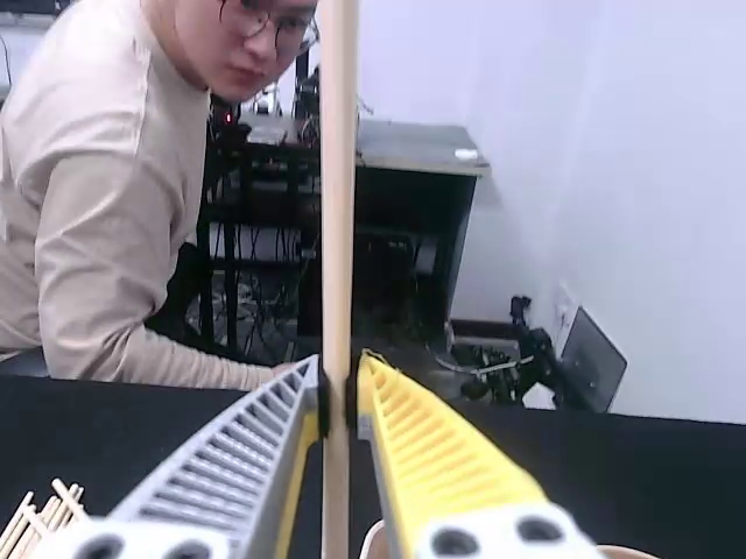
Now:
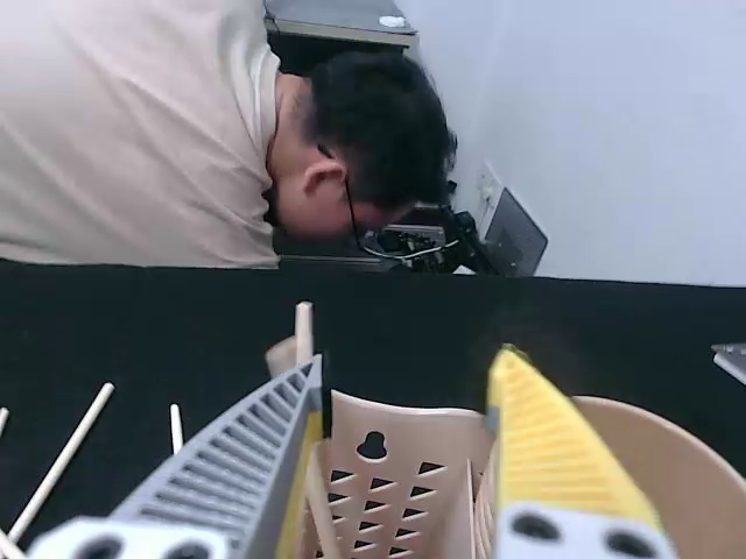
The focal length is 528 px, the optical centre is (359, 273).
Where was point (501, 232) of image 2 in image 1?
[577, 351]
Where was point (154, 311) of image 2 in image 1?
hidden
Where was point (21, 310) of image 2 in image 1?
[157, 422]
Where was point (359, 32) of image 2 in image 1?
[436, 164]
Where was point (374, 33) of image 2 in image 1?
[450, 165]
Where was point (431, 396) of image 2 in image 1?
hidden
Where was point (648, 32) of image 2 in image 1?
[714, 169]
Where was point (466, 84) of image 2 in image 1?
[538, 207]
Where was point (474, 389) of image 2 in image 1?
hidden
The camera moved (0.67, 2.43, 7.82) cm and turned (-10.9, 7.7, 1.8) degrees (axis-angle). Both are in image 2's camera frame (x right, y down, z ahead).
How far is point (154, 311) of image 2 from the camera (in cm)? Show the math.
In image 1: hidden, so can't triangulate
Estimated depth ≈ 43.0 cm
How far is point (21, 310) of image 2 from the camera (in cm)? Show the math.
In image 1: (157, 422)
Lens distortion: small
With the camera's turn undone = (157, 422) rotated by (10.9, -7.7, -1.8) degrees = (83, 331)
Parallax in x = 83 - 21 = 62 px
Pixels from centre = 83 - 359 = -276 px
Depth = (focal length · move right - pixels from centre · move ahead) / parallax = (528 · 0.67 - (-276) · 7.82) / 62 = (353.76 - (-2158.32)) / 62 = 2512.08 / 62 = 40.5 cm
